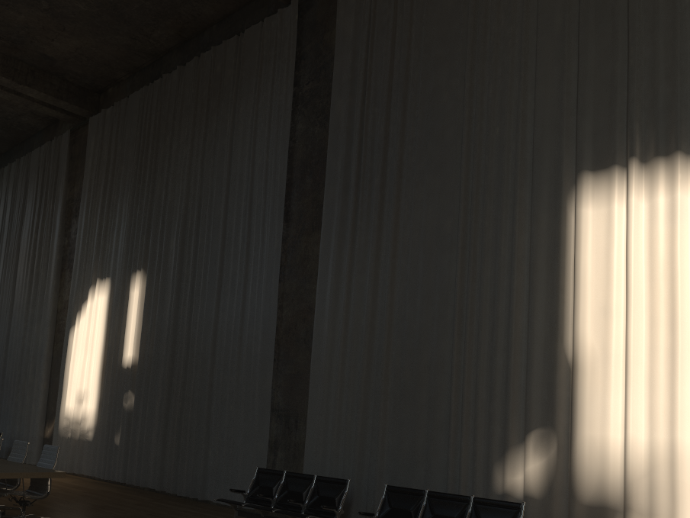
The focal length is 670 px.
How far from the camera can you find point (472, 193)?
28.1 feet

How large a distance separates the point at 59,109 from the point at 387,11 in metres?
10.5

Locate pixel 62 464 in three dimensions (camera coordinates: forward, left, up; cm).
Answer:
(1487, 641, -466)

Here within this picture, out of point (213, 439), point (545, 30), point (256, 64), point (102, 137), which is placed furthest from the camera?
point (102, 137)

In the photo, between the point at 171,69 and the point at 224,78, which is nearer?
the point at 224,78

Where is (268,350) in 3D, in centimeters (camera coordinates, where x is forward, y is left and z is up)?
(1077, 123, -148)

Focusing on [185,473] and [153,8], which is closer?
[185,473]

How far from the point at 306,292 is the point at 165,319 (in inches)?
152

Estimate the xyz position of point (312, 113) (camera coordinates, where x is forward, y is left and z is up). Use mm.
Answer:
(11486, 525, 2379)

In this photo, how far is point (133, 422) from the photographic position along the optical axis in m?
13.1

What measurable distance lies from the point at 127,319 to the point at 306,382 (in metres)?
5.56

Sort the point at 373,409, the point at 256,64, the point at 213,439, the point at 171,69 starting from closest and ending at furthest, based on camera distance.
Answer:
the point at 373,409 → the point at 213,439 → the point at 256,64 → the point at 171,69

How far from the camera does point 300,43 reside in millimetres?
12127

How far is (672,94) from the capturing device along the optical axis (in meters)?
7.13

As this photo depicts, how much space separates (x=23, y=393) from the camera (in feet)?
56.0

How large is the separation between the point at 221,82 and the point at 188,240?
10.1ft

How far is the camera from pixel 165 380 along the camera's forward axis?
41.6ft

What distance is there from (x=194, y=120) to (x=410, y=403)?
7928mm

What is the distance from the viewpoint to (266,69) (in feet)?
40.8

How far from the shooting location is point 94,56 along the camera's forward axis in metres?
15.9

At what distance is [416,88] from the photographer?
974 cm

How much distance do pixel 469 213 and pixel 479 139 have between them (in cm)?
95

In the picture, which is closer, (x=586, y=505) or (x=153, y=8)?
(x=586, y=505)
